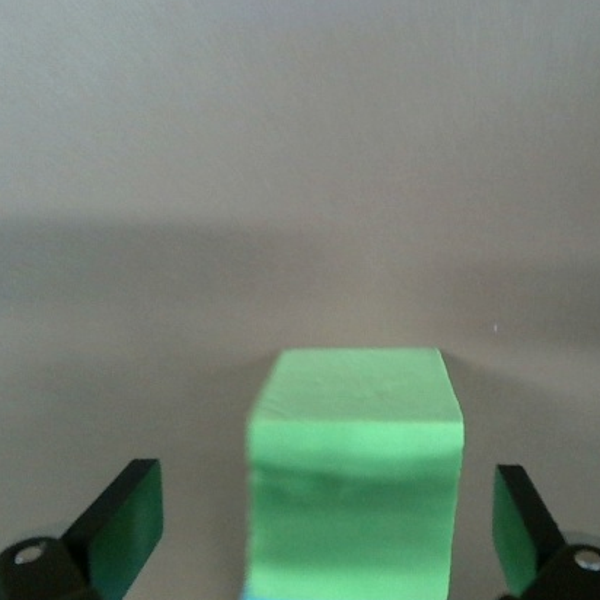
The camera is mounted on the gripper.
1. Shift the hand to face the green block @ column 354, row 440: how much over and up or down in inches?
0.3 to the right / 0.8 up
